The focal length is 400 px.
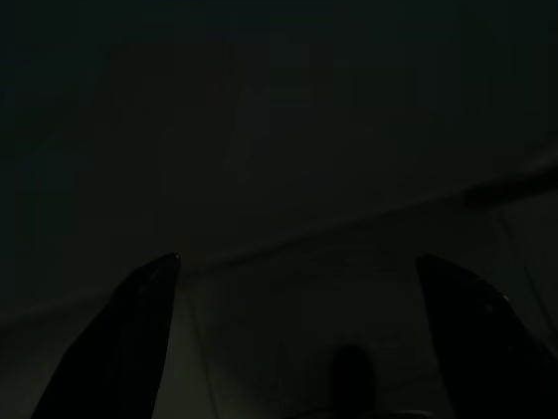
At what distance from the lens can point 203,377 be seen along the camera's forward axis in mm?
650

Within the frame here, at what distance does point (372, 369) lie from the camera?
641 millimetres

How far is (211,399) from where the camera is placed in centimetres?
64.2

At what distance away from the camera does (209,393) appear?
644mm

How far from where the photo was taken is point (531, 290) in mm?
680

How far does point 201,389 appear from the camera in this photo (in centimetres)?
64.5
